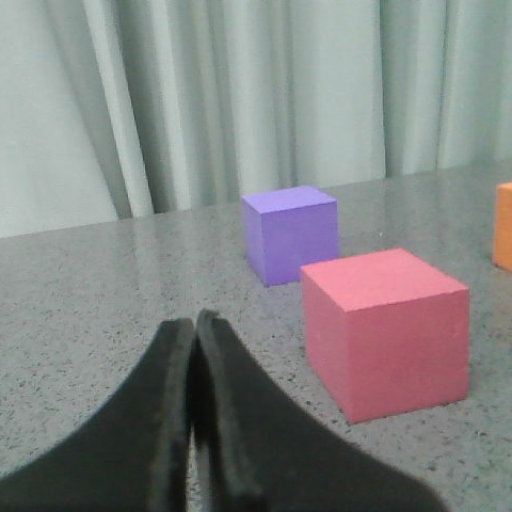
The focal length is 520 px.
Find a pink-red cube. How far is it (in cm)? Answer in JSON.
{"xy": [387, 317], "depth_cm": 23.5}
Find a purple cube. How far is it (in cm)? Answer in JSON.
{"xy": [290, 223], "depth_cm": 39.4}
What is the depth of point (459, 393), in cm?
25.1
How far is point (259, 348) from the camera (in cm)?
32.2
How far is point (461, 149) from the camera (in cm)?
68.5
